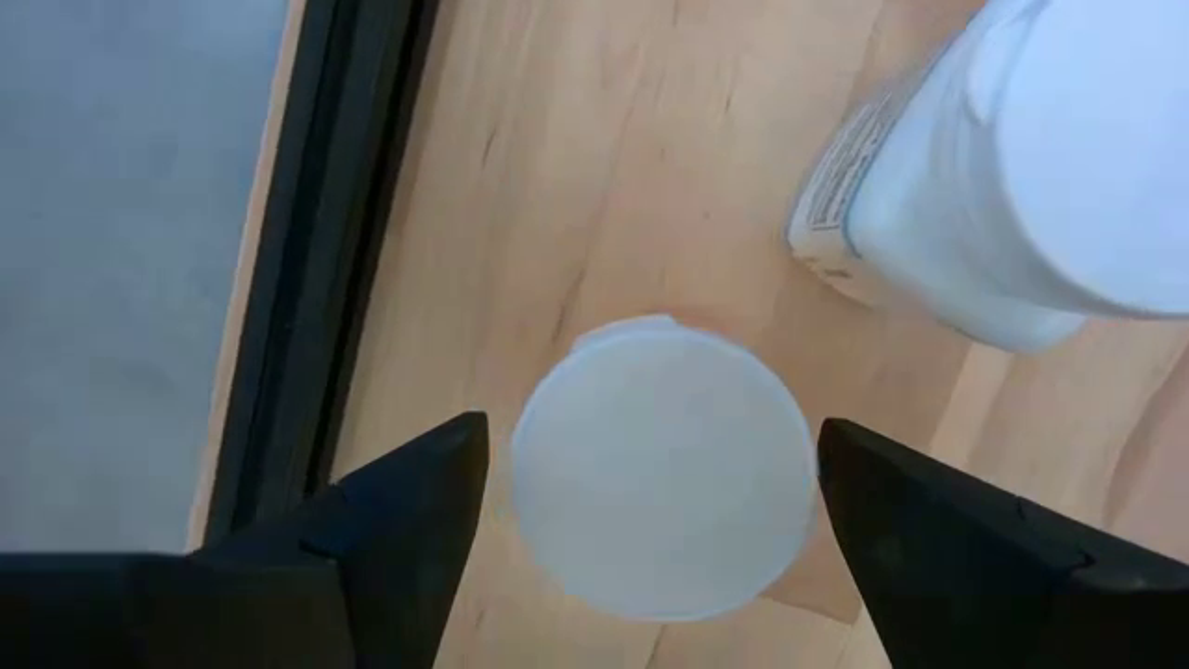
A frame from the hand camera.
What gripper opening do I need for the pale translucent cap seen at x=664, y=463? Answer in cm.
About 4.2 cm, judging by the image.
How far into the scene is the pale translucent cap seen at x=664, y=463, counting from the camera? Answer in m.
0.082 m, roughly.
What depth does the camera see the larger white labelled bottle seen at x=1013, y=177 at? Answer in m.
The larger white labelled bottle seen at x=1013, y=177 sits about 0.058 m away.
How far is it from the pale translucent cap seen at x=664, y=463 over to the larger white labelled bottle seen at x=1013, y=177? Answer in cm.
Approximately 5.2 cm.
